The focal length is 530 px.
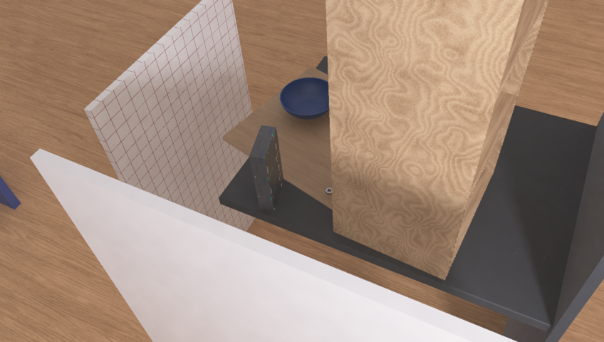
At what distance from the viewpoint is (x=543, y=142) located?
1.379 metres

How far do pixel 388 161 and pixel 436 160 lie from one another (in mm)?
95

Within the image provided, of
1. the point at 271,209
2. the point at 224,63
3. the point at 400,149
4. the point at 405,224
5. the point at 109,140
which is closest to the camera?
the point at 400,149

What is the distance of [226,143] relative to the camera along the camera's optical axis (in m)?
1.959

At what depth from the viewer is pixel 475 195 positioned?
127.2 centimetres

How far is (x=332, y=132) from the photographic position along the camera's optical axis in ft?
3.244

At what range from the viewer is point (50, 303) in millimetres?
2203

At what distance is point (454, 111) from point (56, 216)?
220.6cm

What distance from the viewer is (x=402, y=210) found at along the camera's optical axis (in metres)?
1.046

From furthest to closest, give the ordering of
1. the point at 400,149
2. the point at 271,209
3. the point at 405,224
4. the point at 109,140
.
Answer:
the point at 109,140 → the point at 271,209 → the point at 405,224 → the point at 400,149

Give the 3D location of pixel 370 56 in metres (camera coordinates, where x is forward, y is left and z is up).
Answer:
(0.815, -0.105, 0.175)

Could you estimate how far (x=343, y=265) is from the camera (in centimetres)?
223.1

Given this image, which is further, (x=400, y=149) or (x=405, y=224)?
(x=405, y=224)

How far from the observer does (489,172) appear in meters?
1.316

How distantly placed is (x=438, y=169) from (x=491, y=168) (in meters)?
0.456

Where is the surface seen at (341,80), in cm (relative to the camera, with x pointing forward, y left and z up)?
(88.3, -6.5, 15.0)

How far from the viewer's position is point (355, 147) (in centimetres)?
98.4

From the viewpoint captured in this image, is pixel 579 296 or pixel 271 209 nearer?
pixel 579 296

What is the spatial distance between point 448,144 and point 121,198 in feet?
1.660

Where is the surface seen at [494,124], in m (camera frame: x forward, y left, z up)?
(1.075, -0.388, 0.094)

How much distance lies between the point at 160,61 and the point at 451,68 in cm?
95.7

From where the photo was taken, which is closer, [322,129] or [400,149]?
[400,149]

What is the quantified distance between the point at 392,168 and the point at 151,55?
0.796m
